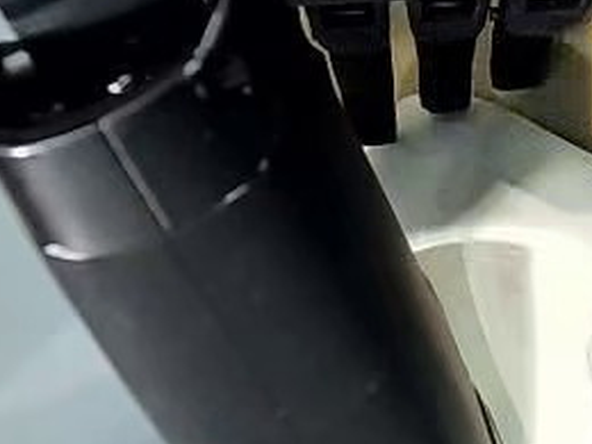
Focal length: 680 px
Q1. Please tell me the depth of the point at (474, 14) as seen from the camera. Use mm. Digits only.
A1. 106

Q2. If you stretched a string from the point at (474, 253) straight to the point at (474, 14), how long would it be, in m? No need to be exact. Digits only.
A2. 0.05

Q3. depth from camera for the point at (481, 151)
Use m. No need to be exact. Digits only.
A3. 0.14

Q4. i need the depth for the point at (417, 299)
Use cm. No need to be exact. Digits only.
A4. 7

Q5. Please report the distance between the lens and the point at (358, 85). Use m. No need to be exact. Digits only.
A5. 0.13

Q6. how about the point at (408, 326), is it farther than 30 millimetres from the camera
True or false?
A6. true

